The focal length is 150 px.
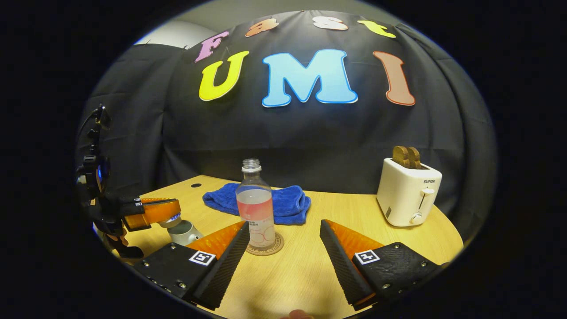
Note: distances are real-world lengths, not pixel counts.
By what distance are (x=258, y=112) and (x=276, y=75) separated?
19.9 centimetres

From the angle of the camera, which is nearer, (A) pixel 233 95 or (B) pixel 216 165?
(A) pixel 233 95

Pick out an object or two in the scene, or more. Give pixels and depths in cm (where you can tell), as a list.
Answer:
- open teapot (184, 232): 19.0 cm
- water bottle (256, 208)
- lid (168, 220)

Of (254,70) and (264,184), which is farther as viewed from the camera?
(254,70)

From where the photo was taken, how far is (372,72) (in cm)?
34.4

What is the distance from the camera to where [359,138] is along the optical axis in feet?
1.433

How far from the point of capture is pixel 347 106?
0.423 meters

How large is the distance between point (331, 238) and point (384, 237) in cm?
25.3

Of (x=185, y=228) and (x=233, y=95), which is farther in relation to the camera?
(x=233, y=95)

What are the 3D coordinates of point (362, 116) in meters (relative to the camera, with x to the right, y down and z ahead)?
(0.272, -0.185, 0.413)

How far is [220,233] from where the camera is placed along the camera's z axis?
0.105 metres

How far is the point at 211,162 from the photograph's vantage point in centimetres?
70.7

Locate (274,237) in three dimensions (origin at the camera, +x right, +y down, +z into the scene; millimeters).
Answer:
(-19, 169, 247)

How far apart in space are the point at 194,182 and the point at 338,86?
34.69 inches

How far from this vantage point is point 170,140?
838mm

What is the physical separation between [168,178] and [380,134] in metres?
1.450

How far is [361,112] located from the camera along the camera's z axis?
1.343 feet

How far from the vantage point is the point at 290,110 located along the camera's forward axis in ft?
1.627
